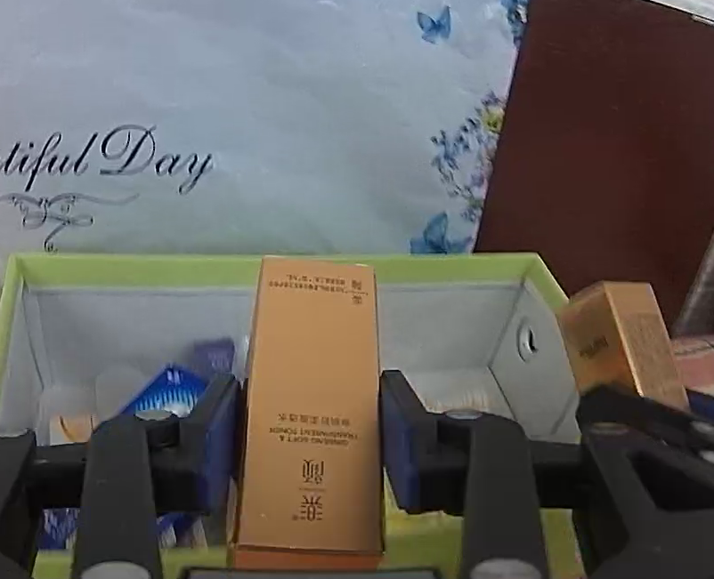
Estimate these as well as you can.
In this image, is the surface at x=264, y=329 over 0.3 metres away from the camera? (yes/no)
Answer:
No
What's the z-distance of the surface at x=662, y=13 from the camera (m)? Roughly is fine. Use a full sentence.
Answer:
The distance from the camera to the surface at x=662, y=13 comes out to 0.33 metres.
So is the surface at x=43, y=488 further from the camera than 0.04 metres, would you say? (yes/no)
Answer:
Yes
